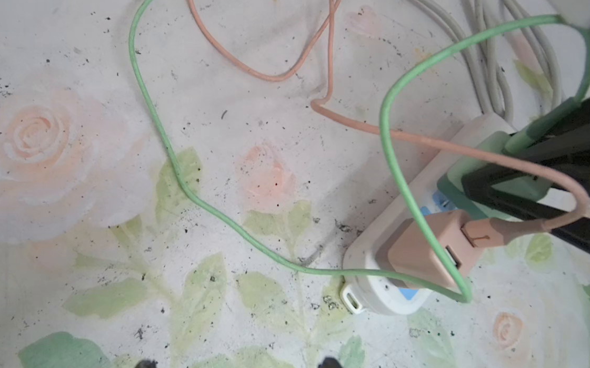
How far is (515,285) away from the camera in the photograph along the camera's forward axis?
32.7 cm

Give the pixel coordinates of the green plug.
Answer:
[485,149]

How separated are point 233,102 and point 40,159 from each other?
134mm

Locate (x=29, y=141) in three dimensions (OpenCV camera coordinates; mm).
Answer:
(-164, -25, 196)

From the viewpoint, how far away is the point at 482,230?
20.5 cm

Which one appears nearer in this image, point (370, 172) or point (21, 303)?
point (21, 303)

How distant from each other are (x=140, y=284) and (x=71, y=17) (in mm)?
179

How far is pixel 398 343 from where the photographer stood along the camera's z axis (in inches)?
10.55

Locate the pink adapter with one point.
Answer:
(425,247)

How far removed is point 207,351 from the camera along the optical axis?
0.212 meters

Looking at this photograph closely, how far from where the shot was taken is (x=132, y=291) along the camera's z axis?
0.202 m

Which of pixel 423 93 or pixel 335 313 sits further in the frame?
pixel 423 93

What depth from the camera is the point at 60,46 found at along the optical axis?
21.7 centimetres

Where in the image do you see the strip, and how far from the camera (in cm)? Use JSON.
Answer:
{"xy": [380, 292], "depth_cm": 23.9}

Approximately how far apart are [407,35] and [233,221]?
24.1 cm

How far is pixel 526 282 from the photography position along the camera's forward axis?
332mm

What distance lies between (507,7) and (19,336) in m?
0.486

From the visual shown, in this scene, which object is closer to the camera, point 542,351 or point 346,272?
point 346,272

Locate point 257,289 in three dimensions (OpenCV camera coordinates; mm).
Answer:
(-27, 65, 234)

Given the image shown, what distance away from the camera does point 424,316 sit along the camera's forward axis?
0.929 feet
